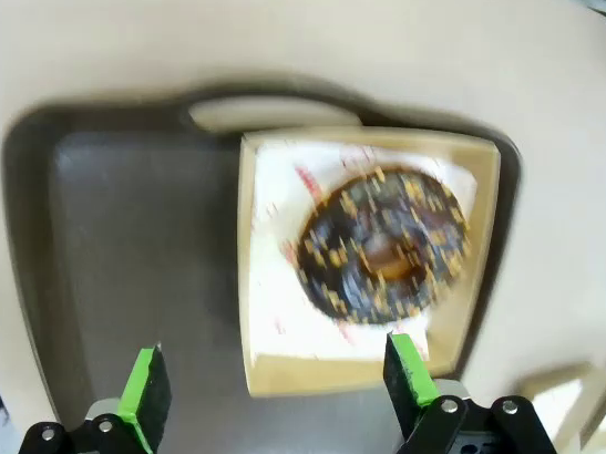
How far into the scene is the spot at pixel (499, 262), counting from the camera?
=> 22.6 centimeters
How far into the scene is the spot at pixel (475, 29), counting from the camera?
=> 20.5 centimeters
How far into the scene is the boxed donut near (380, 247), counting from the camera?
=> 19.6 centimeters
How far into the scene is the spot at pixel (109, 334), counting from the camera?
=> 23.1 centimeters
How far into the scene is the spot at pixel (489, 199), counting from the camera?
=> 19.7 centimeters
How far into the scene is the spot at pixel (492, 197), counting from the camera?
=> 19.7 centimeters
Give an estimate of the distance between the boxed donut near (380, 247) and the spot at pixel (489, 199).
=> 6.5 centimeters
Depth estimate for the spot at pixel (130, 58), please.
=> 18.5 centimeters
